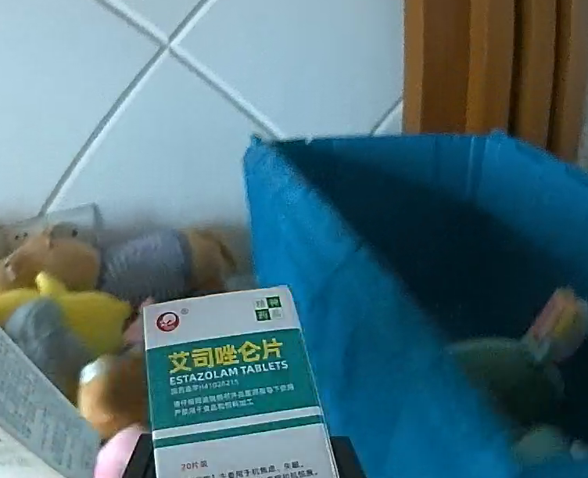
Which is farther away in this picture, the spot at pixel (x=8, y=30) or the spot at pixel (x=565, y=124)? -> The spot at pixel (x=565, y=124).
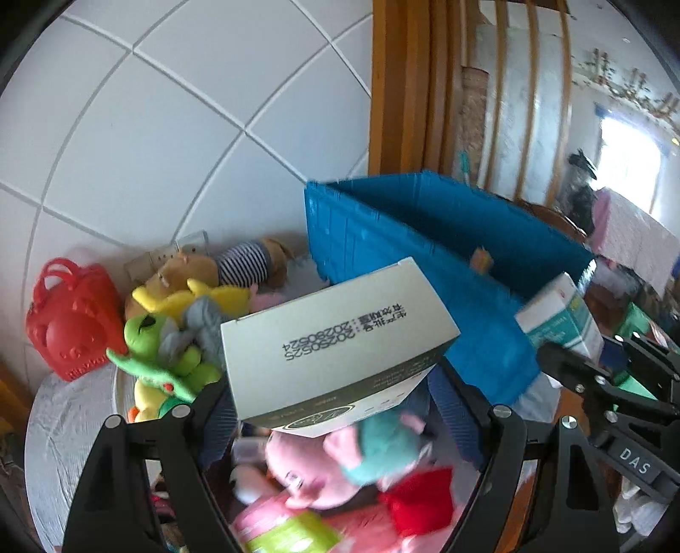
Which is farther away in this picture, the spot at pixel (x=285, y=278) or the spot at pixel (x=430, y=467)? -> The spot at pixel (x=285, y=278).
